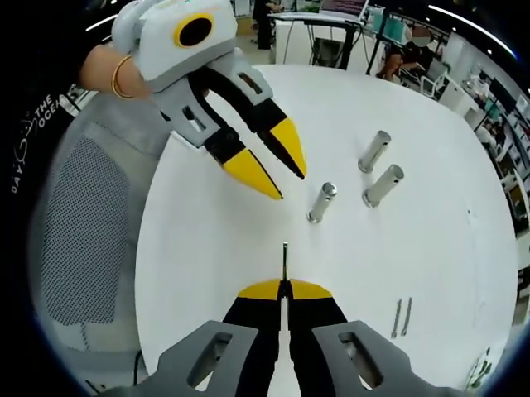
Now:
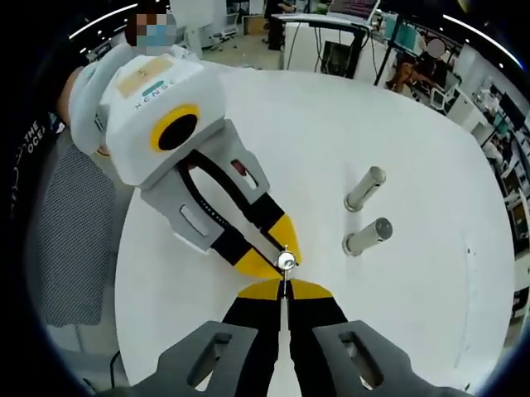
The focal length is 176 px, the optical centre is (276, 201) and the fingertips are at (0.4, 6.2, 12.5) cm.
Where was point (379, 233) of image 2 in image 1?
[394, 174]
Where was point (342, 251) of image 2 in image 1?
[362, 202]
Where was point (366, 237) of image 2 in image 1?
[382, 186]
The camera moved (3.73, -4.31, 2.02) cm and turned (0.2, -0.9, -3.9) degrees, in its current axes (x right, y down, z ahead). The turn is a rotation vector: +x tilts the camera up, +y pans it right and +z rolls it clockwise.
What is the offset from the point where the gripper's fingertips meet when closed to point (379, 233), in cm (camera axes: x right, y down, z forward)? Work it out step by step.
Same point in image 1: (394, 174)
Lens distortion: too large to triangulate
Depth: about 12.2 cm
Right of the camera: about 8.2 cm
Down from the camera: about 2.5 cm
From the fingertips = (right, down, depth) - fingertips = (8.2, 2.5, 12.2) - (0.4, 6.2, 12.5) = (7.8, -3.7, -0.3) cm
Would closing now pinch that exact spot? no
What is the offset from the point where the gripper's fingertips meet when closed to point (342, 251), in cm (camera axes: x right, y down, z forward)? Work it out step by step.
Same point in image 1: (362, 202)
Lens distortion: too large to triangulate
Depth: about 17.9 cm
Right of the camera: about 7.3 cm
Down from the camera: about 5.4 cm
From the fingertips = (right, down, depth) - fingertips = (7.3, 5.4, 17.9) - (0.4, 6.2, 12.5) = (6.9, -0.8, 5.4) cm
Would closing now pinch that exact spot? no
